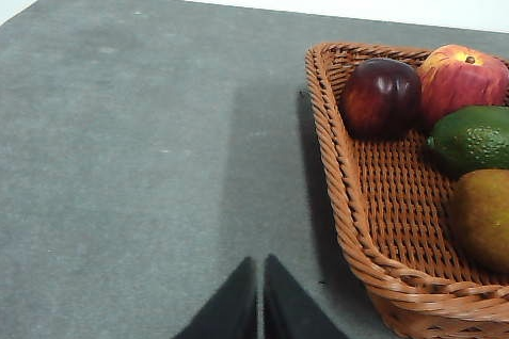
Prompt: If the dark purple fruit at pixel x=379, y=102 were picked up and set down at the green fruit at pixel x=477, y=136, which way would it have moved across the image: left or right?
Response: right

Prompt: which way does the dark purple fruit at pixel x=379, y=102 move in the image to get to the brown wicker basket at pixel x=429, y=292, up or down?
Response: down

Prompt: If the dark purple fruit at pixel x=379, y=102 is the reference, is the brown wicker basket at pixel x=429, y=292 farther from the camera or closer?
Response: closer

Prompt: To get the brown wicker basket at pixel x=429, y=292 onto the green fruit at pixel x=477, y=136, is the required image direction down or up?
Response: up

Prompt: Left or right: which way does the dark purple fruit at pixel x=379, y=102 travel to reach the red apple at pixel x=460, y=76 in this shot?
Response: right

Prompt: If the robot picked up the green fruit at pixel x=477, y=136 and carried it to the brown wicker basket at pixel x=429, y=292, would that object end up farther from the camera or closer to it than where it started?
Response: closer

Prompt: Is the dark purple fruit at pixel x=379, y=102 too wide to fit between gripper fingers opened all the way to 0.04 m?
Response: yes

